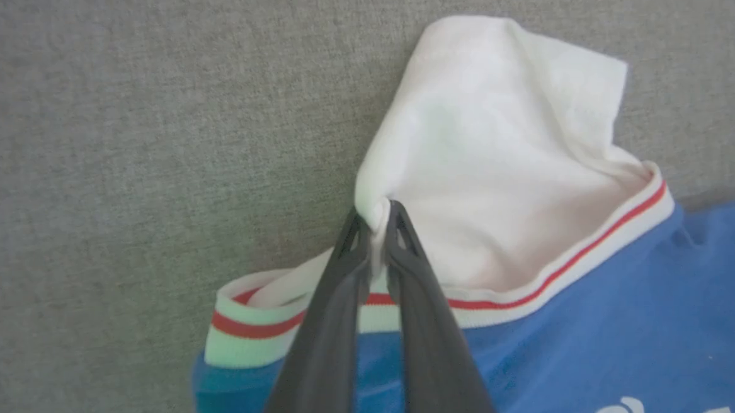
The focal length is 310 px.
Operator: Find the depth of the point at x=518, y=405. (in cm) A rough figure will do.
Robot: around 12 centimeters
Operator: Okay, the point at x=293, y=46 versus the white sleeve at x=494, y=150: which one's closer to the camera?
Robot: the point at x=293, y=46
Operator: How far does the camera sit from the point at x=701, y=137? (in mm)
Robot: around 106 millimeters
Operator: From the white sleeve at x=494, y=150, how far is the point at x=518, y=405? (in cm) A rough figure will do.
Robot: around 10 centimeters
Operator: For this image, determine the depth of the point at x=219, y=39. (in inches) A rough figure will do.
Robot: around 3 inches
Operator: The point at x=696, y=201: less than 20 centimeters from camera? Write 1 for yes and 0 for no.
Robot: 1
